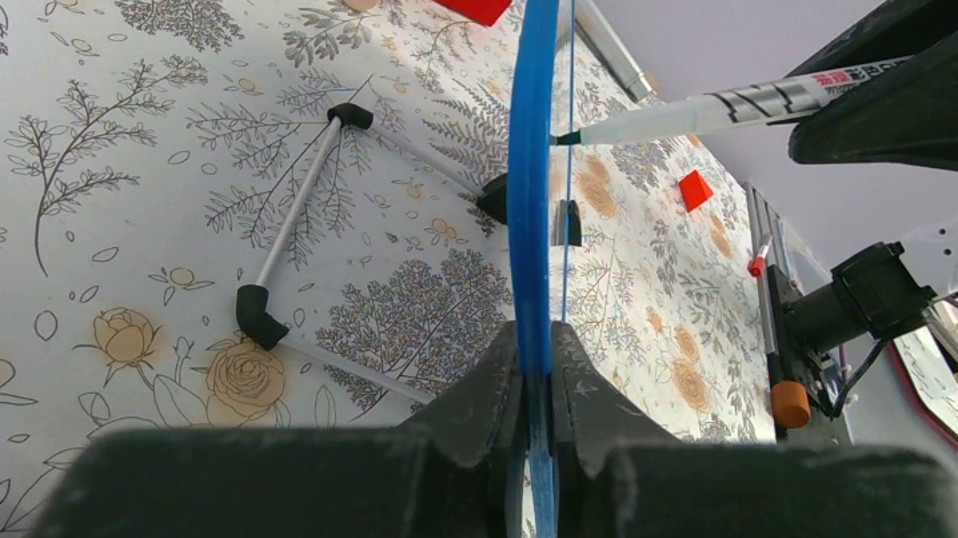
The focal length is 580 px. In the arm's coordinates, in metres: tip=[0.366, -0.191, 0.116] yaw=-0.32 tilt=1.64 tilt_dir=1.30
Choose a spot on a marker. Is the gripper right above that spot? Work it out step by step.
Marker: pixel (790, 98)
Going straight down, the gripper lands at: (344, 476)
Offset right in the picture ≈ 0.019 m
Offset up in the picture ≈ 0.039 m
Picture right, in the arm's axes = (cos(yaw), sin(yaw)) = (cos(-0.32), sin(-0.32)) = (0.949, -0.315)
Picture up, in the arm's axes = (-sin(yaw), cos(yaw)) = (0.315, 0.949)
Move = offset right * picture right + offset up * picture up = 0.019 * (0.949, -0.315) + 0.039 * (0.315, 0.949) = (0.030, 0.031) m
Goal = tip + move = (0.366, -0.191) + (0.030, 0.031) = (0.396, -0.160) m
Length of the move = sqrt(0.030^2 + 0.031^2) = 0.043 m
Lined up (within 0.02 m)? 0.043 >= 0.02, so no
